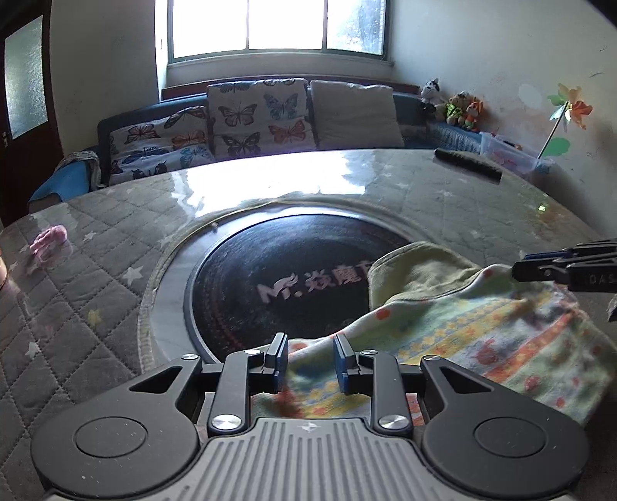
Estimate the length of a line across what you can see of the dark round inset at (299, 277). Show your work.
Physical size ≈ 17.5 cm
Edge pixels: (192, 303), (376, 259)
Apparent size = √((376 − 192)² + (303 − 259)²) = 189 px
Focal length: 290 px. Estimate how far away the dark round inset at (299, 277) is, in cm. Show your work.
Distance = focal length × physical size ÷ apparent size = 290 × 17.5 ÷ 189 = 26.9 cm
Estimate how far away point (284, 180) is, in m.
0.410
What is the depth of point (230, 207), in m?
0.344
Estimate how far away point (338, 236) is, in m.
0.304
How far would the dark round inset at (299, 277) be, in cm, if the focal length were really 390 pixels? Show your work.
Distance = focal length × physical size ÷ apparent size = 390 × 17.5 ÷ 189 = 36.1 cm
